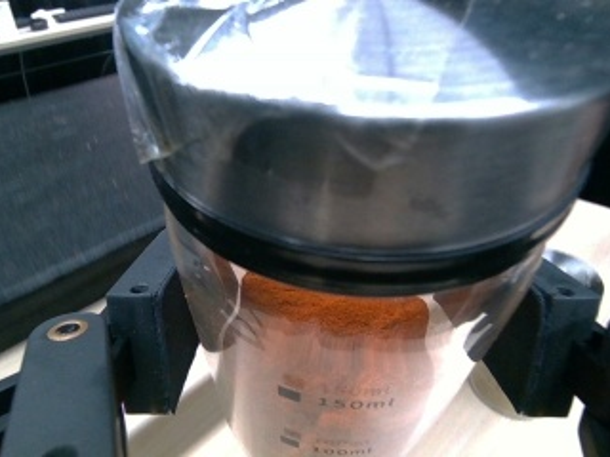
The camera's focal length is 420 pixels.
What's the straight distance from pixel x=609, y=256 over to pixel x=532, y=385?
a: 0.83 m
b: 0.09 m
c: 0.18 m
d: 0.39 m
d
Quick check: how far is pixel x=159, y=322 from pixel x=540, y=326?
a: 0.07 m
b: 0.15 m
c: 0.03 m
a
Which one's further back, pixel x=540, y=326 or pixel x=597, y=237?
a: pixel x=597, y=237
b: pixel x=540, y=326
a
Could you estimate how far pixel x=609, y=256 is from the camera?
a: 1.53 m
b: 0.39 m
c: 0.77 m
b
What depth does the camera see pixel x=563, y=311 at?
a: 0.07 m
b: 0.12 m
c: 0.05 m
a
0.05 m — is pixel x=532, y=385 closer than that to the camera?
a: Yes
b: No
b
Estimate the distance between the camera and pixel x=159, y=322.
a: 0.12 m
b: 0.07 m
c: 0.04 m
b
Where along the depth axis is pixel x=519, y=385, counting from the camera?
a: 0.08 m
b: 0.13 m
c: 0.05 m
a
